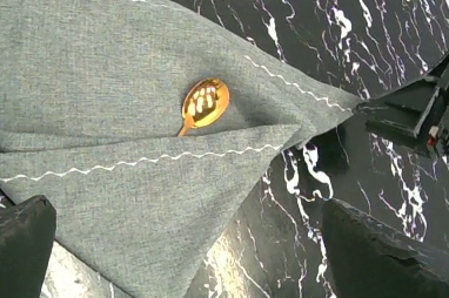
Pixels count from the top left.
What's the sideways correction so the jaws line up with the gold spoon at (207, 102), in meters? Right: 0.011 m
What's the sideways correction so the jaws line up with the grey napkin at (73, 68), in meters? Left: 0.112 m
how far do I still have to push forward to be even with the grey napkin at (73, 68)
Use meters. About 0.242 m
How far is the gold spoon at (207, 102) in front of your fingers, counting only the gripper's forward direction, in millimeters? About 248 mm
